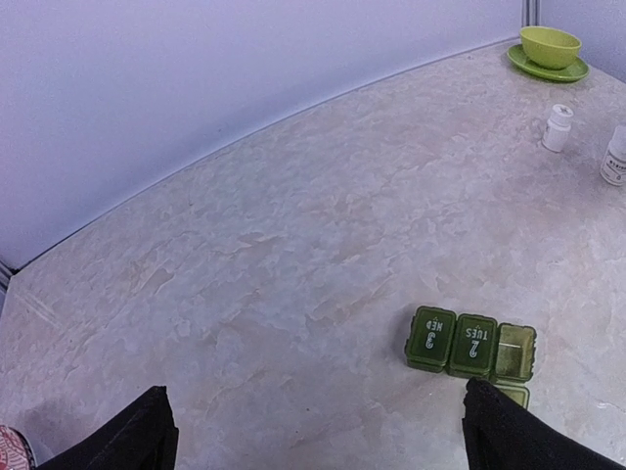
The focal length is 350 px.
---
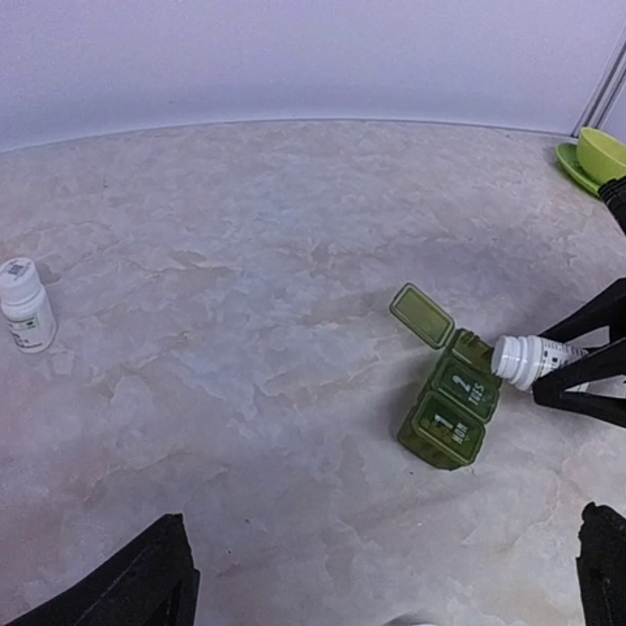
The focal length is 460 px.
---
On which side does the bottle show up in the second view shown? left
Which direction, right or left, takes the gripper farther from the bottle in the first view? left
